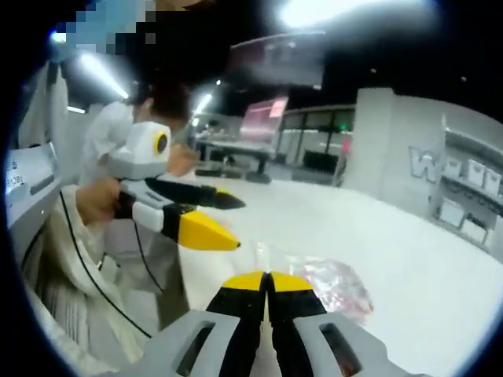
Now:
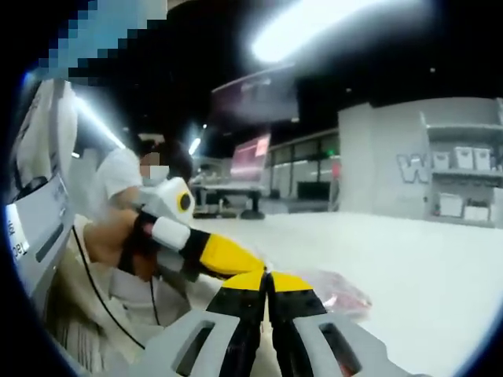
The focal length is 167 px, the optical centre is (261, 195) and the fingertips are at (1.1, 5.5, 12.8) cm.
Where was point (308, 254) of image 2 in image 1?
[313, 231]
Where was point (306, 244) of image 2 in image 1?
[311, 219]
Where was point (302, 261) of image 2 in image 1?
[306, 240]
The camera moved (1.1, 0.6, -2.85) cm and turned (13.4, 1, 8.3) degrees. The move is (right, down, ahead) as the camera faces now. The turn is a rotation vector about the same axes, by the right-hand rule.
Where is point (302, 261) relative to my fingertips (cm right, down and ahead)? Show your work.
Same point in image 1: (306, 240)
Lens distortion: too large to triangulate
Estimated depth ≈ 26.7 cm
Right of the camera ≈ 7.0 cm
Down from the camera ≈ 11.5 cm
Offset = (right, down, depth) - fingertips = (7.0, 11.5, 26.7) - (1.1, 5.5, 12.8) = (5.9, 6.0, 13.9) cm
If I closed now, would that point be between the fingertips? no
